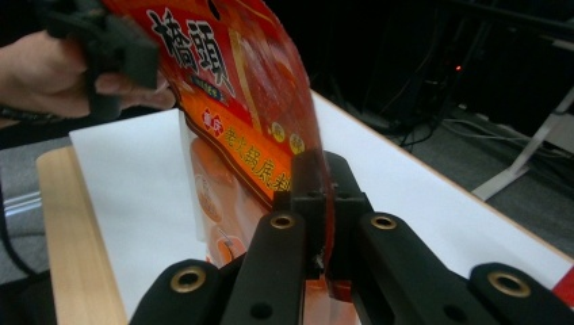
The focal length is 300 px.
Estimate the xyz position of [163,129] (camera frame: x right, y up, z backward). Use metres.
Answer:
(-0.230, 0.061, -0.549)

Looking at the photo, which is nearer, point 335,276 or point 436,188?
point 335,276

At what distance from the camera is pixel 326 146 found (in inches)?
21.83

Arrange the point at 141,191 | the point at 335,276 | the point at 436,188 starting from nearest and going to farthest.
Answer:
the point at 335,276 < the point at 141,191 < the point at 436,188

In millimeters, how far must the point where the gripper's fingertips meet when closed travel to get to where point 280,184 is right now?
28

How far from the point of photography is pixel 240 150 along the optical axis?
0.161 meters

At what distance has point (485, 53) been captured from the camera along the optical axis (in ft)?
6.193

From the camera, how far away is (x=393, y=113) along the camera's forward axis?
5.541ft

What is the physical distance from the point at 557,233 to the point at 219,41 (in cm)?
174.6

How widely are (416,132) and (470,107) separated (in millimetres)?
575

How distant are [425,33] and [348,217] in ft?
5.051

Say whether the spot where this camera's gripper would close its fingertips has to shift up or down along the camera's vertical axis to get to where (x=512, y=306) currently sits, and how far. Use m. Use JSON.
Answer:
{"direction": "down", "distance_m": 0.018}

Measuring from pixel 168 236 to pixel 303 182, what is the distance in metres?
0.337

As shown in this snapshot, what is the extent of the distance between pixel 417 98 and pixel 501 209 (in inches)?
27.57

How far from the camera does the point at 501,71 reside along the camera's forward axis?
185.0 cm

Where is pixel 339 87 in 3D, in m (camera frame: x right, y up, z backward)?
(0.310, 0.439, -1.727)

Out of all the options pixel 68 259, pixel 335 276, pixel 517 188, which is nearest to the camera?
pixel 335 276

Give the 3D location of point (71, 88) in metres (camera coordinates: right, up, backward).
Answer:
(-0.171, 0.058, -0.232)

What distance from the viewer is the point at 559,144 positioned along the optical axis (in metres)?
1.382

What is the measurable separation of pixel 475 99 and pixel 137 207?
2.290 meters

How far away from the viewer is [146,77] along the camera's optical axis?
14.5 centimetres

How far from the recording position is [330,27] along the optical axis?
4.983ft

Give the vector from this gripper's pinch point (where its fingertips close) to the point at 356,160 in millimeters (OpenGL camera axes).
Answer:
(118, 9, -418)

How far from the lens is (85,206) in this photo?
1.382ft

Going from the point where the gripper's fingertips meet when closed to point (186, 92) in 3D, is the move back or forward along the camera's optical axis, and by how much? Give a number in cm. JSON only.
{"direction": "forward", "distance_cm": 6.3}

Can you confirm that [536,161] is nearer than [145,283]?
No

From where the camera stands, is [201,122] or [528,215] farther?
[528,215]
